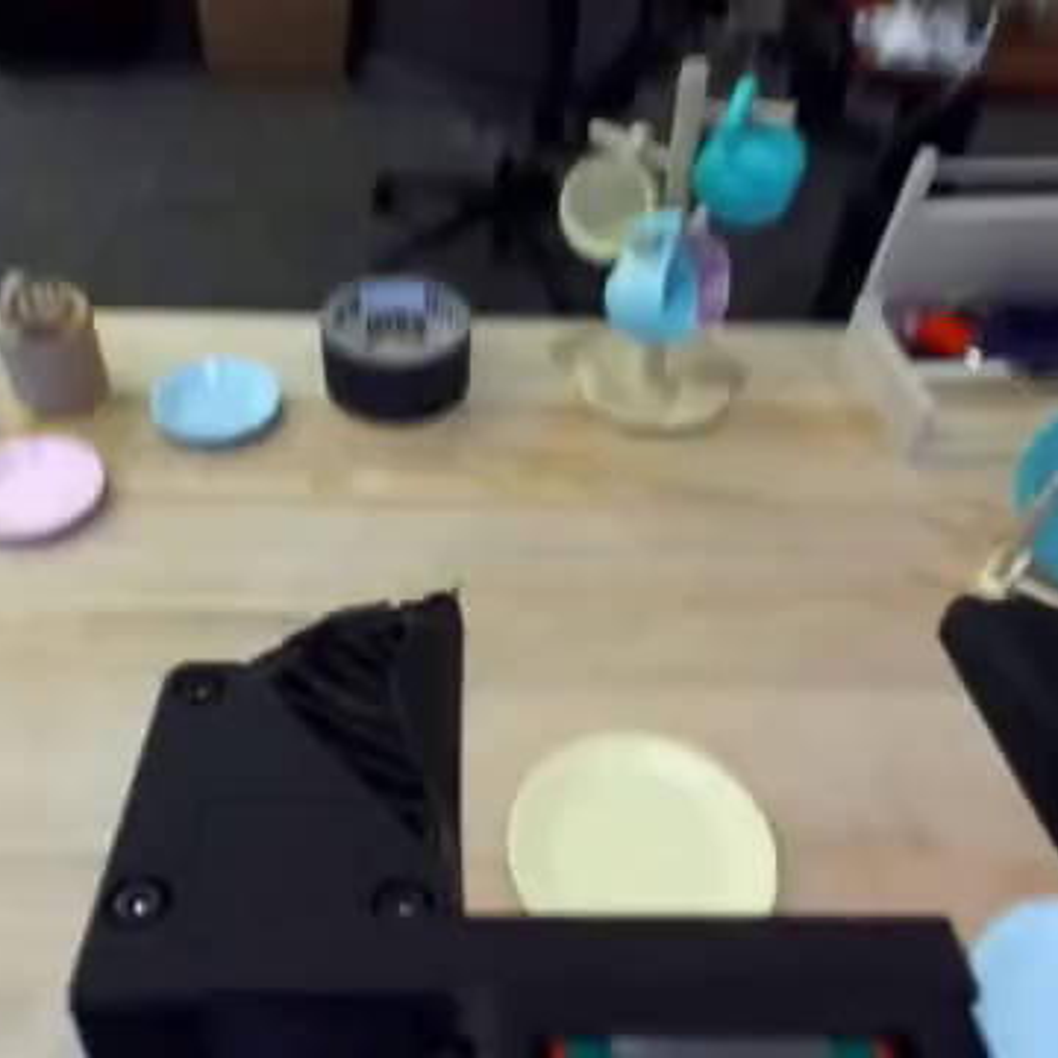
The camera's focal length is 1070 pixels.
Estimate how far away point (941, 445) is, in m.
0.65
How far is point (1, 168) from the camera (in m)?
2.72
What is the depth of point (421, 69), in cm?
200.8
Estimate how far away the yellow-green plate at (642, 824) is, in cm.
47.4
